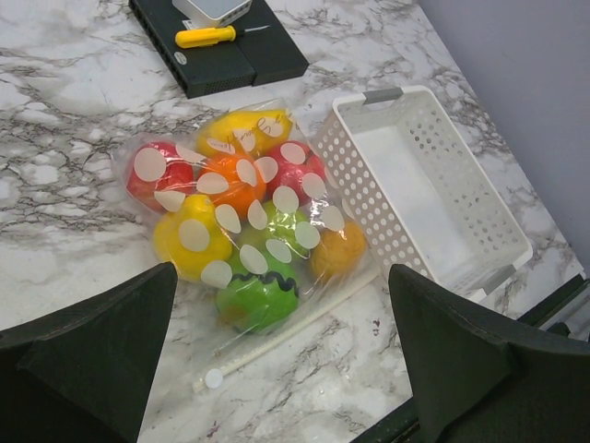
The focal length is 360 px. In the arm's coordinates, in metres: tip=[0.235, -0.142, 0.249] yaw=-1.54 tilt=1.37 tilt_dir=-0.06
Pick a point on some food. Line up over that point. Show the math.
Food: pixel (256, 300)
Where the gripper would land: (185, 351)
Gap right in the image ≈ 0.042 m
Gap up in the image ≈ 0.034 m
Image right, in the arm's axes = (cos(yaw), sin(yaw)) = (cos(-1.54), sin(-1.54)) = (0.031, -1.000)
Image up, in the arm's axes = (-sin(yaw), cos(yaw)) = (1.000, 0.031)
Move = gap right · image right + gap up · image up = 0.042 · (0.031, -1.000) + 0.034 · (1.000, 0.031) = (0.035, -0.041) m
Target = tip + move = (0.235, -0.142) + (0.035, -0.041) = (0.270, -0.183) m
Distance to move = √(0.035² + (-0.041)²) = 0.054 m
Lined up before the move (within 0.02 m)? 0.054 ≥ 0.02, so no
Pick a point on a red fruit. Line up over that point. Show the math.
Red fruit: pixel (152, 174)
Where the gripper would land: (185, 351)
Gap right in the image ≈ -0.059 m
Gap up in the image ≈ 0.136 m
Image right, in the arm's axes = (cos(yaw), sin(yaw)) = (cos(-1.54), sin(-1.54)) = (0.031, -1.000)
Image up, in the arm's axes = (-sin(yaw), cos(yaw)) = (1.000, 0.031)
Move = gap right · image right + gap up · image up = -0.059 · (0.031, -1.000) + 0.136 · (1.000, 0.031) = (0.134, 0.063) m
Target = tip + move = (0.235, -0.142) + (0.134, 0.063) = (0.369, -0.079) m
Distance to move = √(0.134² + 0.063²) = 0.148 m
Lined up before the move (within 0.02 m)? 0.148 ≥ 0.02, so no
